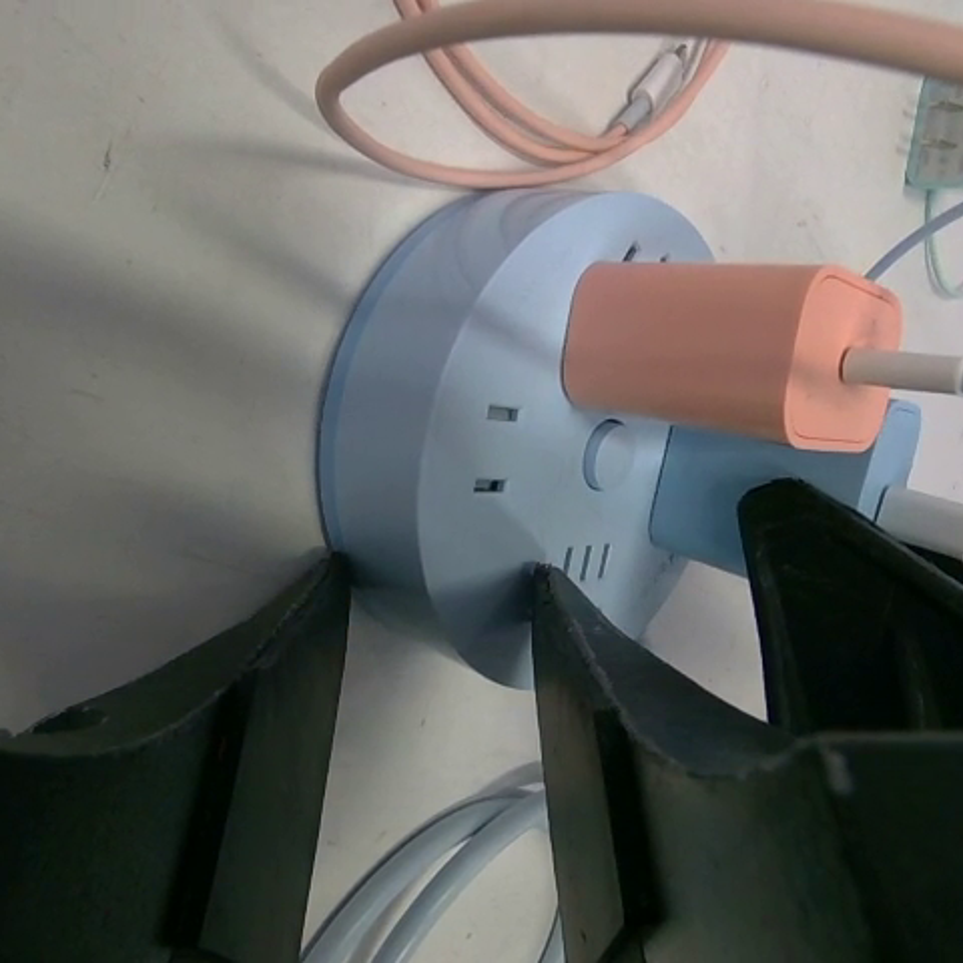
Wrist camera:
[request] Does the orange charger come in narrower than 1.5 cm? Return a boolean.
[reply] False
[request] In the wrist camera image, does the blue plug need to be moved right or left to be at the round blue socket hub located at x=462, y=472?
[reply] Left.
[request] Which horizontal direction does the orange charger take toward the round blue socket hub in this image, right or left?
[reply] Left.
